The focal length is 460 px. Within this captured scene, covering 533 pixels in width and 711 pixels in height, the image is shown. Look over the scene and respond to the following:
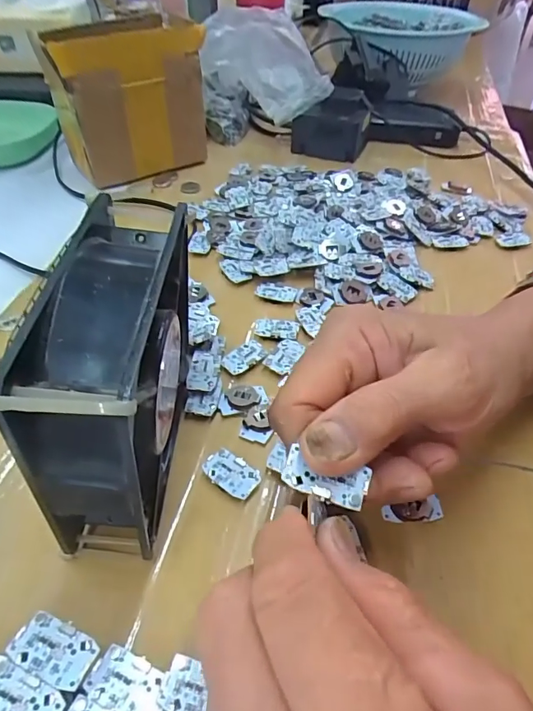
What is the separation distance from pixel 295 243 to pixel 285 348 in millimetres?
114

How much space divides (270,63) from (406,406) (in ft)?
1.612

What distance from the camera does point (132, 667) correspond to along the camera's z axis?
0.169 metres

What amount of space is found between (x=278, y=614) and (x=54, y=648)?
11.2 centimetres

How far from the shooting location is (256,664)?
0.101 metres

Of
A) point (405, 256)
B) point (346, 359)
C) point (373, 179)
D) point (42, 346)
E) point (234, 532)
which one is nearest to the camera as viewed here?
point (42, 346)

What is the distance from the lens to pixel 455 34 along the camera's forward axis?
601mm

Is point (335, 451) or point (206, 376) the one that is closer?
point (335, 451)

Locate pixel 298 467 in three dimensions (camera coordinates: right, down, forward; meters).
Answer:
(0.012, 0.040, 0.164)

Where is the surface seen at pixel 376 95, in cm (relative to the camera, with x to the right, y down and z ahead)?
(13.9, -32.9, 58.5)

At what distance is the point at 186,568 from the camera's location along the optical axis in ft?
0.694

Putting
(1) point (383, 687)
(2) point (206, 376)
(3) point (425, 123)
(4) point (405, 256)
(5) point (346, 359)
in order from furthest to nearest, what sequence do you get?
(3) point (425, 123)
(4) point (405, 256)
(2) point (206, 376)
(5) point (346, 359)
(1) point (383, 687)

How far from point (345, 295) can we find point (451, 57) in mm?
513

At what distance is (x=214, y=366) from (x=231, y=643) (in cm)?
18.5

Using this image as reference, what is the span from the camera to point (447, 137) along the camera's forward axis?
0.544 m

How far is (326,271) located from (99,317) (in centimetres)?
22.6

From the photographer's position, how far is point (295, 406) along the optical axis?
17.5 cm

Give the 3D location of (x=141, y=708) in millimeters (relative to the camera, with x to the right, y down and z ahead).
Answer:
(-44, 124, 160)

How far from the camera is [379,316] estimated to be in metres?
0.188

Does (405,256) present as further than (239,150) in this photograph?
No

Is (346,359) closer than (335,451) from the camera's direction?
No

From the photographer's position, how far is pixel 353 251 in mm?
370

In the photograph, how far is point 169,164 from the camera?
475 millimetres
